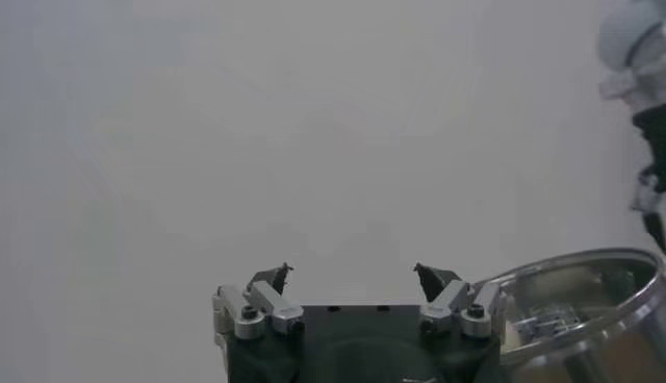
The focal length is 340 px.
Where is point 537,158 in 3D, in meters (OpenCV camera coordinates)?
(0.463, -0.078, 0.777)

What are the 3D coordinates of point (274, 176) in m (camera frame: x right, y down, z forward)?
(-0.120, -0.033, 0.681)

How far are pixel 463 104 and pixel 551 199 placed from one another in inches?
11.33

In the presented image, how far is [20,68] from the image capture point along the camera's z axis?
61.5 centimetres

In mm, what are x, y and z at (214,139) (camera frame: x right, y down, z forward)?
(-234, -103, 667)

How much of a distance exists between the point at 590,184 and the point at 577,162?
5.8 centimetres

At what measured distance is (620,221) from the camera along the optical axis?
770 mm

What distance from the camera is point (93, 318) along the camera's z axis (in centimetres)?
60.2

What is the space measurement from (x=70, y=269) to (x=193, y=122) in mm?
340

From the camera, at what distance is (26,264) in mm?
590

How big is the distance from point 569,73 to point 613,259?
2.067 ft

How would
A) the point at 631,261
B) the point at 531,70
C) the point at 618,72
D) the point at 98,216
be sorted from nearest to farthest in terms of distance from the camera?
the point at 631,261
the point at 618,72
the point at 98,216
the point at 531,70

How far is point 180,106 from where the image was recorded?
0.658 meters

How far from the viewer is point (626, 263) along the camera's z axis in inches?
14.48

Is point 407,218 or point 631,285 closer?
point 631,285

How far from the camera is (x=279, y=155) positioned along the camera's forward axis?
68.8cm

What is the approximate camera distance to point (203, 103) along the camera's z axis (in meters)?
0.667

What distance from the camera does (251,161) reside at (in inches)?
26.62

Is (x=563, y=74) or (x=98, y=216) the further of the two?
(x=563, y=74)

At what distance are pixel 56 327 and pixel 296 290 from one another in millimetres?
418

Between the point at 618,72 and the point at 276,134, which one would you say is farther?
the point at 276,134

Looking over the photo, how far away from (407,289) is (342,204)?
21.3cm

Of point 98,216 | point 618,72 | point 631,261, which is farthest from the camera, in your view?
point 98,216
